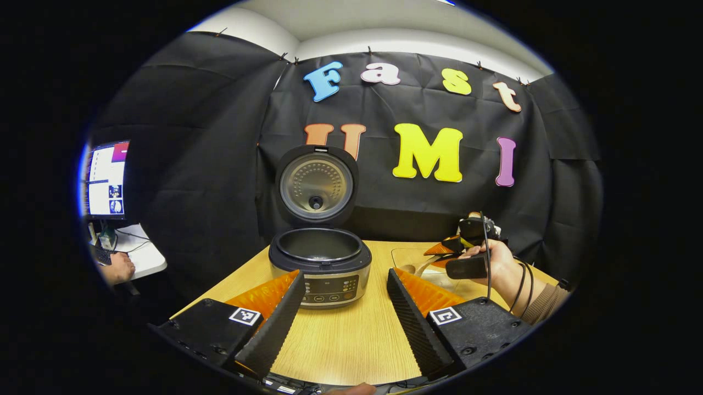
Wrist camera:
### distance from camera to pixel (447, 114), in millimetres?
639 millimetres.

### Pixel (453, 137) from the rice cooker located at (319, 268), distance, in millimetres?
778 millimetres.

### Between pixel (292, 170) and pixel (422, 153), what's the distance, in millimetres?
560 millimetres.

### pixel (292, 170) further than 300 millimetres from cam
Yes.

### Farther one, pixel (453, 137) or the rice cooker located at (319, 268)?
Pixel (453, 137).

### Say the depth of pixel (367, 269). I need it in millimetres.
284 millimetres.

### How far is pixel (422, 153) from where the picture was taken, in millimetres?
691 millimetres.

